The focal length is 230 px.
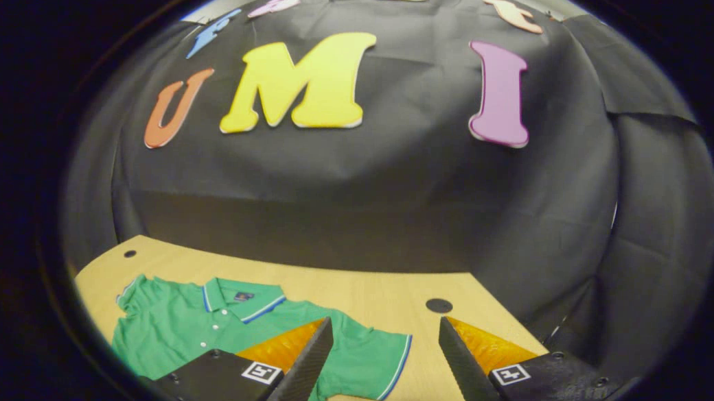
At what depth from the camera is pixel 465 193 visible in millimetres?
428

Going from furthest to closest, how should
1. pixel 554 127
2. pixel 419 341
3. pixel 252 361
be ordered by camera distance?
1. pixel 554 127
2. pixel 419 341
3. pixel 252 361

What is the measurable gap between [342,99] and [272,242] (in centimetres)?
40.2

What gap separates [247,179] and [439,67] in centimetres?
51.9

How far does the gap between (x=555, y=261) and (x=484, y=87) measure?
0.529 m

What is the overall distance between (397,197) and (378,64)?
35.5cm

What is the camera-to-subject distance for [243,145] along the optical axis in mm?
458

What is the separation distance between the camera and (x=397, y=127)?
0.414m

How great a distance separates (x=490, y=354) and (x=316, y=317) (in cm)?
32.0

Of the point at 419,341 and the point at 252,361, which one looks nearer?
the point at 252,361

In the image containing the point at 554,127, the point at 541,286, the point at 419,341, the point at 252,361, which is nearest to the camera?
the point at 252,361

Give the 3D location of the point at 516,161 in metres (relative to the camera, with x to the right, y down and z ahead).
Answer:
(0.351, -0.113, 0.392)

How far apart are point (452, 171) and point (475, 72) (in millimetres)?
285

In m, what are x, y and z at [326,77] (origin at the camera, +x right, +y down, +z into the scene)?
(-0.081, -0.320, 0.426)

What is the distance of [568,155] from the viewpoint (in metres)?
0.353

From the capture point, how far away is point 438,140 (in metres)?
0.406

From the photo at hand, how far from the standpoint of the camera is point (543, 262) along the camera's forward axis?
0.391 metres

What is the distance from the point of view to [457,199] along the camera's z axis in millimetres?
433

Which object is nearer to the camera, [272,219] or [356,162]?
[356,162]

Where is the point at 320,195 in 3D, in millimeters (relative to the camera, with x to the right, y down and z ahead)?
(-77, -12, 455)

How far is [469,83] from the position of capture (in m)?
0.372

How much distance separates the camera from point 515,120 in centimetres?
36.1

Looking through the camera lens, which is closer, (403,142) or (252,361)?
(252,361)
